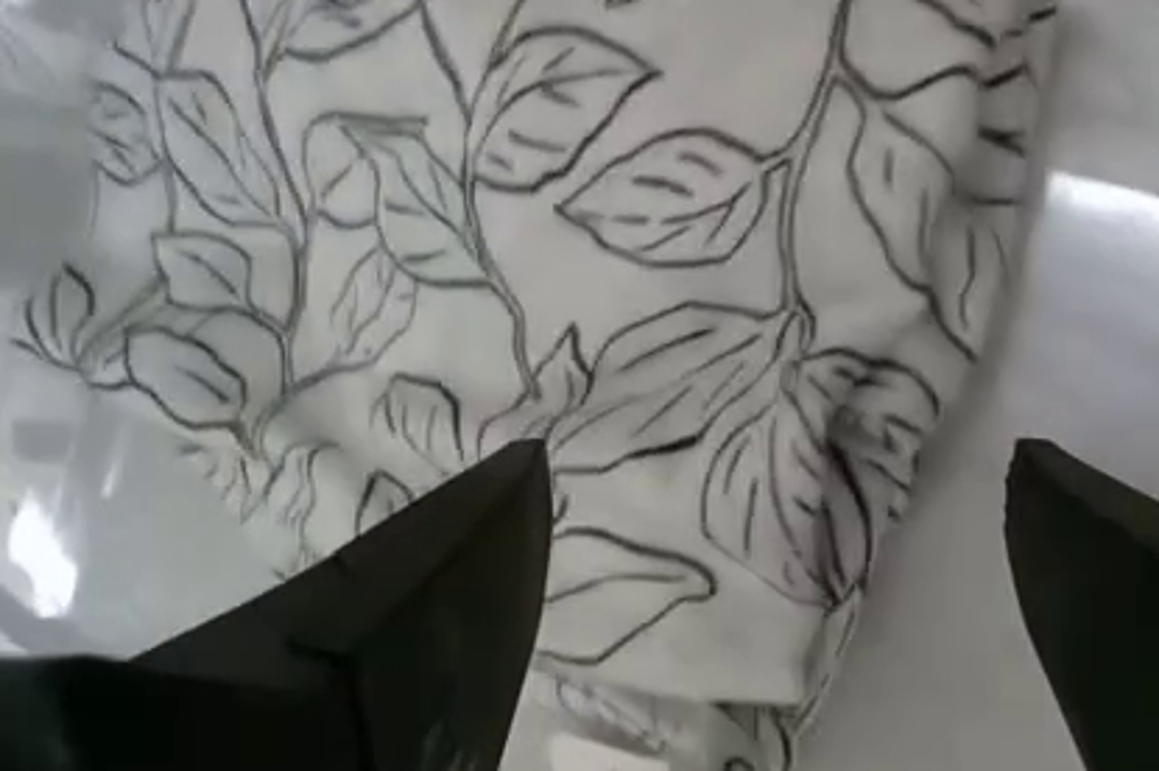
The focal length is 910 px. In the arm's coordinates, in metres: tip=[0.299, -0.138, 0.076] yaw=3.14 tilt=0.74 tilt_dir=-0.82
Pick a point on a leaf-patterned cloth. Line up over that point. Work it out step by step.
Leaf-patterned cloth: at (565, 185)
Going straight down, the gripper lands at: (908, 483)
Gap right in the image ≈ -0.056 m
Gap up in the image ≈ 0.054 m
Image right, in the arm's axes = (cos(yaw), sin(yaw)) = (cos(3.14), sin(3.14)) = (-1.000, 0.002)
Image up, in the arm's axes = (-sin(yaw), cos(yaw)) = (-0.002, -1.000)
Move = gap right × image right + gap up × image up = -0.056 × (-1.000, 0.002) + 0.054 × (-0.002, -1.000) = (0.056, -0.054) m
Goal = tip + move = (0.299, -0.138) + (0.056, -0.054) = (0.355, -0.192) m
Distance to move = √(0.056² + (-0.054)²) = 0.078 m
Lined up already (within 0.02 m)? 0.078 ≥ 0.02, so no
